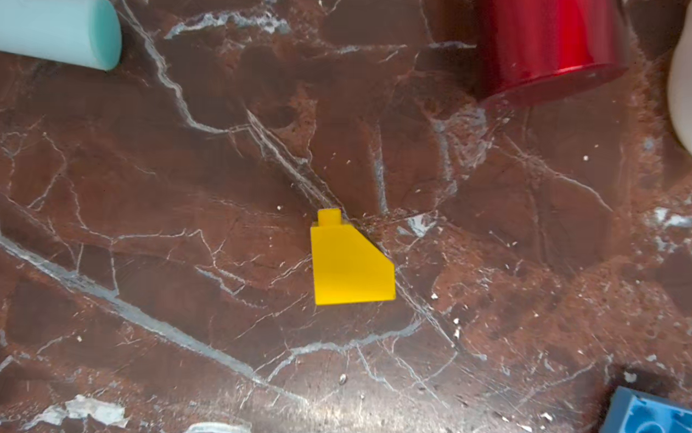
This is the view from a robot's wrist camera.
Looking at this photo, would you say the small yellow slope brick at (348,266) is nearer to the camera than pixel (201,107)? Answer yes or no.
yes
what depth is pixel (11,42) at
about 14.1 cm
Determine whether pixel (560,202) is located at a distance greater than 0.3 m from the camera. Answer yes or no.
no
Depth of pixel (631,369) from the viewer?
about 18.6 cm
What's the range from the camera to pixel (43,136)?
about 16.3 cm
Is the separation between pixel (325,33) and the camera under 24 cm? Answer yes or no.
yes
